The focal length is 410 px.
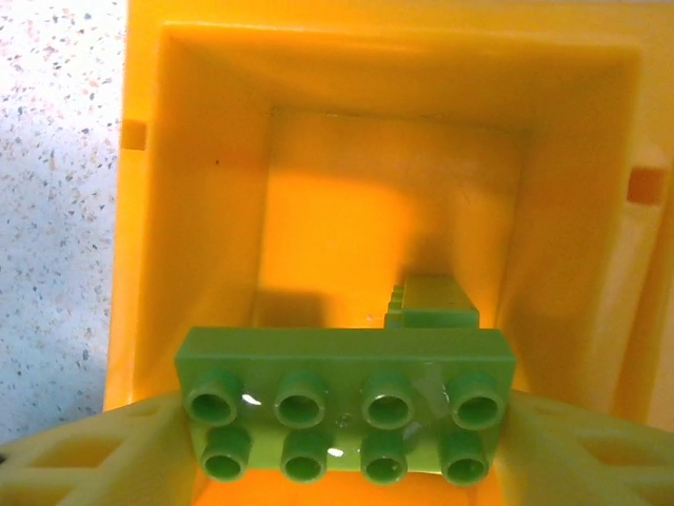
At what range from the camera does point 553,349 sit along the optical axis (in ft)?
0.332

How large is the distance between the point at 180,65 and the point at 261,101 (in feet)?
0.169

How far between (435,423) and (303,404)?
0.027 m

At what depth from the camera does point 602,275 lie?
84mm

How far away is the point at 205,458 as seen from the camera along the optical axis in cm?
8.3

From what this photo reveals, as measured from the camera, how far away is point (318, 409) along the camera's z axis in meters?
0.079

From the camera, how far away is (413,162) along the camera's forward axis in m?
0.159

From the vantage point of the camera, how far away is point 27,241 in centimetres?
19.9

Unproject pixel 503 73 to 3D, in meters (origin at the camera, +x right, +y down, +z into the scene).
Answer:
(0.039, -0.044, 0.097)

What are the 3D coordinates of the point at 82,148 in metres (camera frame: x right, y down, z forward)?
(-0.119, -0.051, 0.189)

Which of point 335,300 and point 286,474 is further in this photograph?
point 335,300

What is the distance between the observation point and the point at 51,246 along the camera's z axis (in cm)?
19.7

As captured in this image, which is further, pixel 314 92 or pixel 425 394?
pixel 314 92

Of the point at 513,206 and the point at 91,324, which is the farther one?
the point at 91,324

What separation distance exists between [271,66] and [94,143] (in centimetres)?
12.0

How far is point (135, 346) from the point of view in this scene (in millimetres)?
102

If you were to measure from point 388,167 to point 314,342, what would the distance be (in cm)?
9.9

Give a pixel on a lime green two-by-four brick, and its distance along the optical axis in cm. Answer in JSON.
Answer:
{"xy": [348, 405], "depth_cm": 8.1}
